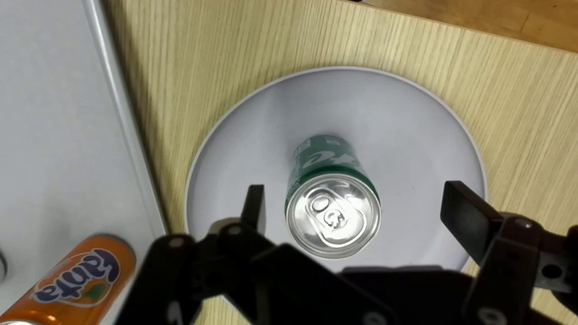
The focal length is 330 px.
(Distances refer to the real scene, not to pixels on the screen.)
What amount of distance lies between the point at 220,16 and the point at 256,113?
0.079 meters

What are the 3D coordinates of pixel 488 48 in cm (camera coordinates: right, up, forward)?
(15.6, 8.8, 26.2)

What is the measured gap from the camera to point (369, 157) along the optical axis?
0.945ft

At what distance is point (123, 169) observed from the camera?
0.288 m

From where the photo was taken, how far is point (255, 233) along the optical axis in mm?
111

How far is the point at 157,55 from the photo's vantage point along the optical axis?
26.2 centimetres

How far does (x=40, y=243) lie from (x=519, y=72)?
450mm

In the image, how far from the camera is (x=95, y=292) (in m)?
0.254

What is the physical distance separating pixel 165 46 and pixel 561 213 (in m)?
0.384

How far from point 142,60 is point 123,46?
1.7cm

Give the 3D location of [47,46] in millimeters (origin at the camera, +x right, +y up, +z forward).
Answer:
(-190, 87, 256)

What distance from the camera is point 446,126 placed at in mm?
275

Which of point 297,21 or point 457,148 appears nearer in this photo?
point 297,21

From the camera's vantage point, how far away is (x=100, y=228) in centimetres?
30.6

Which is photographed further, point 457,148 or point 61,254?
point 61,254

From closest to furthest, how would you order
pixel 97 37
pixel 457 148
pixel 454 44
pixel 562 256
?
pixel 562 256 → pixel 97 37 → pixel 454 44 → pixel 457 148

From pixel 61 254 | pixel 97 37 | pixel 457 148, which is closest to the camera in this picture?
pixel 97 37

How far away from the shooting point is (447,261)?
12.37 inches

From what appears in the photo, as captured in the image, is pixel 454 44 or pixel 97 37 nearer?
pixel 97 37

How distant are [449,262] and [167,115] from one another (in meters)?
0.291

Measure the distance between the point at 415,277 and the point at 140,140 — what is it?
0.242 m

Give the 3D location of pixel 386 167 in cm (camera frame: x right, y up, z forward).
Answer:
(8.4, -0.8, 29.1)

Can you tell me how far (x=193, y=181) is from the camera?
0.283 meters
